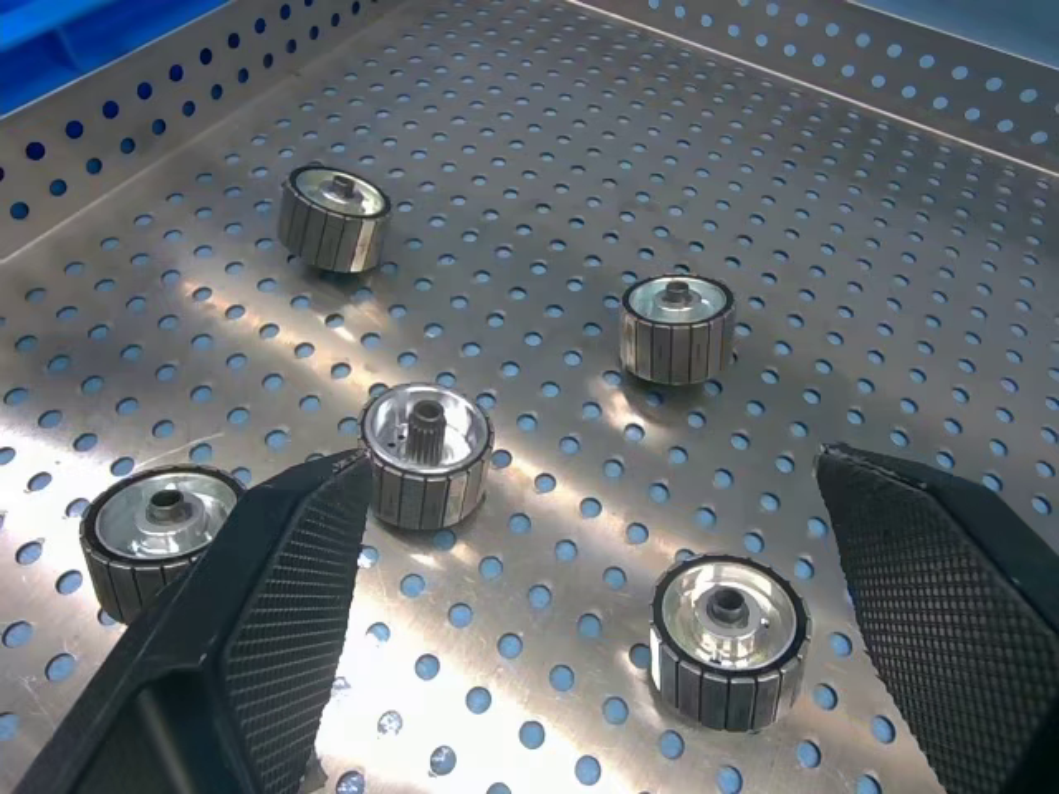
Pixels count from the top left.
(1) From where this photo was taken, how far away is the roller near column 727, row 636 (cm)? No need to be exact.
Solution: 16 cm
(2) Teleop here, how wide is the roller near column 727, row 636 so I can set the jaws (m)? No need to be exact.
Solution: 0.04 m
